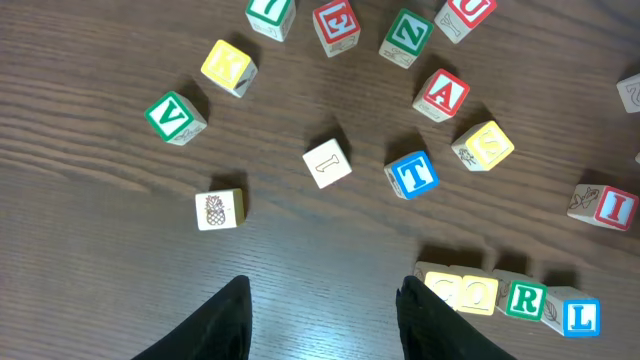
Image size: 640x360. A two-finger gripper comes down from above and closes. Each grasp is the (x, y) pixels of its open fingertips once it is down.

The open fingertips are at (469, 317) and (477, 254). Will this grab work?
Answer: Yes

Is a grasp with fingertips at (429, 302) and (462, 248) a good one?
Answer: Yes

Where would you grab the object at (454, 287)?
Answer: [[467, 315], [475, 256]]

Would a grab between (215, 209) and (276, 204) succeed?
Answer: No

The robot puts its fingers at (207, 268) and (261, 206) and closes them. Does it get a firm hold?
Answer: No

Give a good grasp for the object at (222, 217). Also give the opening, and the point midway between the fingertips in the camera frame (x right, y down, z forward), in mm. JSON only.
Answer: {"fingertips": [[194, 211], [255, 203]], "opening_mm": 53, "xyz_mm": [-84, 23, 280]}

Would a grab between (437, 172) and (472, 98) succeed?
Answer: No

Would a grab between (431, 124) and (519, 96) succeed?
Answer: No

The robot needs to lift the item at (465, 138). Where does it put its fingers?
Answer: [[432, 166], [519, 133]]

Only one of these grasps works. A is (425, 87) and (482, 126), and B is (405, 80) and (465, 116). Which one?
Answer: B

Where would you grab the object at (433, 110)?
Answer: [[409, 82], [460, 116]]

